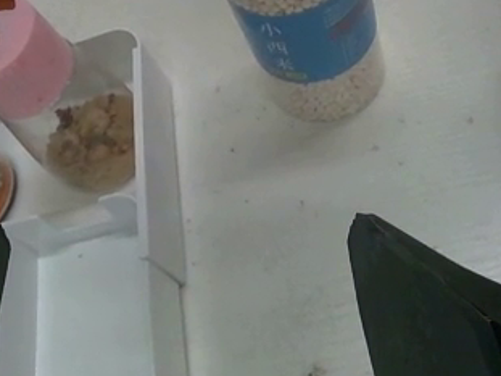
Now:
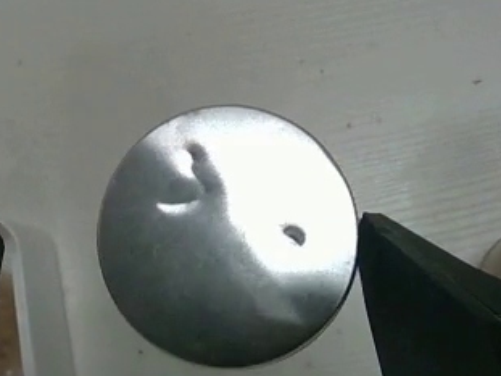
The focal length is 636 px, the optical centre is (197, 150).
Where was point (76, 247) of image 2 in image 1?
[186, 84]
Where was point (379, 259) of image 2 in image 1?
on the gripper
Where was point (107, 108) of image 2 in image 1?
out of view
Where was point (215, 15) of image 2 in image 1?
out of view
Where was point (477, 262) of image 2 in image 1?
out of view
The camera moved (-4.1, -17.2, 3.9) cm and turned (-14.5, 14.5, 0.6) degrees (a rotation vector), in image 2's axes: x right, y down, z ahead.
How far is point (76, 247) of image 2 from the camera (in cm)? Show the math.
Match in image 1: (186, 84)
Lens distortion: small
With the camera's turn undone = (186, 84) rotated by (14.5, -14.5, -0.6) degrees = (12, -93)
Shift in y = -93 - 247 = -340 px
Pixels from centre = -93 - 150 = -243 px
Depth = (focal length * move down - pixels from centre * move ahead) / shift = (636 * (-17.2) - (-243) * 3.9) / (-340) = (-10939.2 - (-947.7)) / (-340) = -9991.5 / (-340) = 29.4 cm
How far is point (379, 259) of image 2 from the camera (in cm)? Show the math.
Match in image 1: it moves with the camera, so can't triangulate
Estimated depth ~ 13.0 cm
